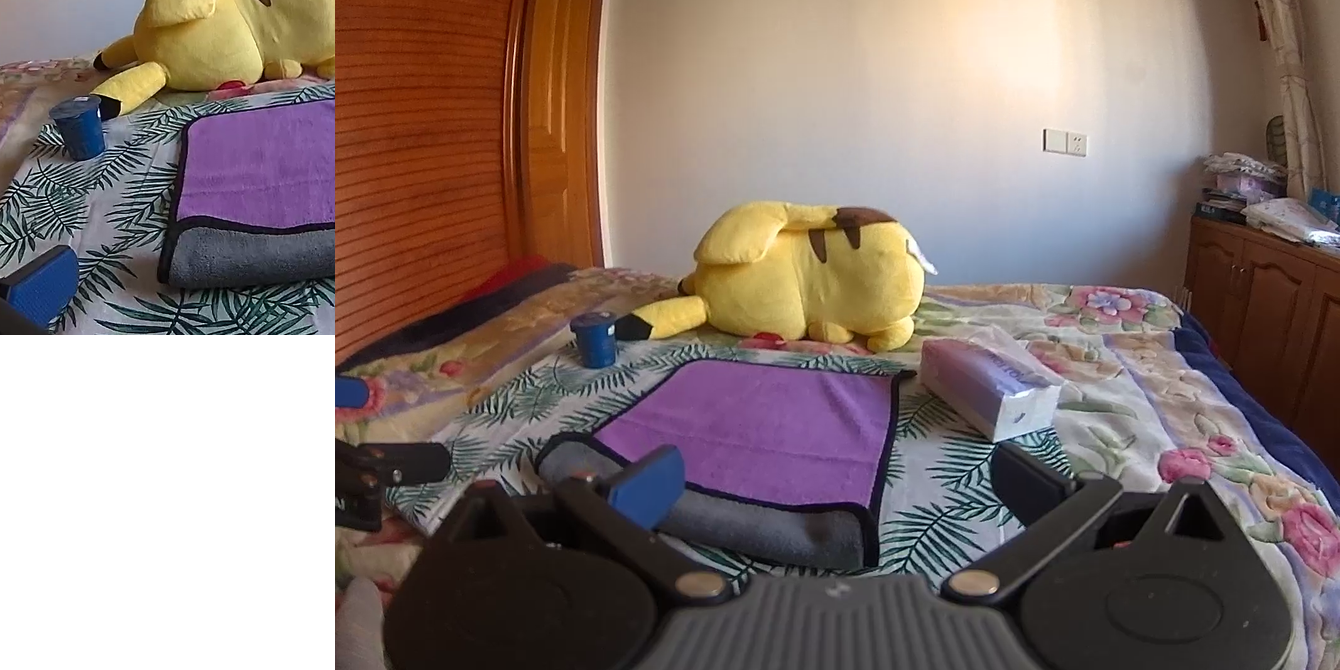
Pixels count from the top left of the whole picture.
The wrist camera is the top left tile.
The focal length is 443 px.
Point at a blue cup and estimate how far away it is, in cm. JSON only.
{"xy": [79, 122], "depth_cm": 51.5}
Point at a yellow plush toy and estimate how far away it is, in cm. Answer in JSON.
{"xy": [249, 28], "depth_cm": 70.2}
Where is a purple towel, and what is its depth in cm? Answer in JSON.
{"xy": [308, 166], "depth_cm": 45.1}
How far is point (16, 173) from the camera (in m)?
0.516
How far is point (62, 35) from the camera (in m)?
1.726
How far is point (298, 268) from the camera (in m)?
0.317
